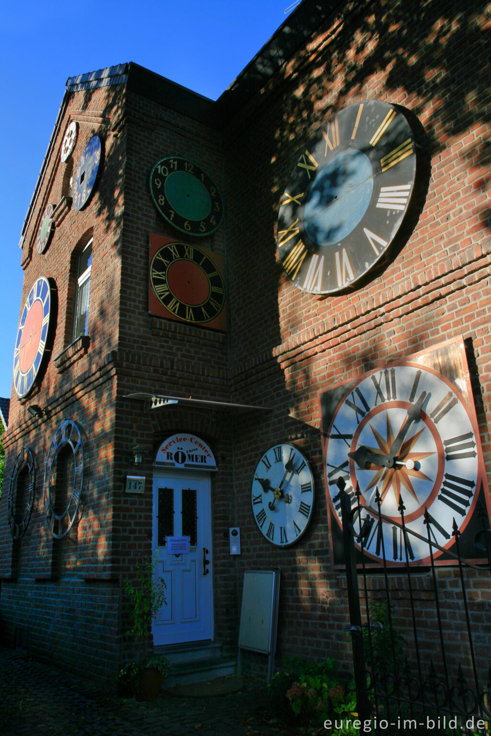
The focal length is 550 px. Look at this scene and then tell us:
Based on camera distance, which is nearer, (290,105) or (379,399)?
(379,399)

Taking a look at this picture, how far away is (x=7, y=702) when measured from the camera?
18.9 ft

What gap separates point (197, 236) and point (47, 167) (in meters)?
5.36

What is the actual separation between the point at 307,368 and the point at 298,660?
3.09m

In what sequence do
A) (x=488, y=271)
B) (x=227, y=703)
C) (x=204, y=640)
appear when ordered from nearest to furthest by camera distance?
1. (x=488, y=271)
2. (x=227, y=703)
3. (x=204, y=640)

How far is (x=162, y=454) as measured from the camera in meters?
7.12

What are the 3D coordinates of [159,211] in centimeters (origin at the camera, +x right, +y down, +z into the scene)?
(-126, -229, 807)

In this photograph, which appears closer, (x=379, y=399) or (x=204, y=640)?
(x=379, y=399)

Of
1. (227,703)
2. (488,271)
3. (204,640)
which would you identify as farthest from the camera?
(204,640)

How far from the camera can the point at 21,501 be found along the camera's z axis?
10336mm

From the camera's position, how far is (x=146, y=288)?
7613 millimetres

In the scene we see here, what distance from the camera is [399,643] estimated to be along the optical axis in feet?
15.4

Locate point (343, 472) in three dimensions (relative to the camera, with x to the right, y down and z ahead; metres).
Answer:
(1.02, 1.08, 5.75)

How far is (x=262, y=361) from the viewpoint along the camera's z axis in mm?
7348

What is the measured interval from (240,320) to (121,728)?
514 cm

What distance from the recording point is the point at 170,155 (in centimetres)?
864

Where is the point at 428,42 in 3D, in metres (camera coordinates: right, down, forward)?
(1.89, -3.36, 5.70)

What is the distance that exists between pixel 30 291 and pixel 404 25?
8526 mm

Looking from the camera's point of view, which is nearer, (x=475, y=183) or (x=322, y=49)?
(x=475, y=183)

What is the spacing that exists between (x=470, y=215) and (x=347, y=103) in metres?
2.61

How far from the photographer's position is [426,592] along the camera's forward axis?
4.67 meters

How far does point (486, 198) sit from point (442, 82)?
147 cm

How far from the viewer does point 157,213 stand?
319 inches
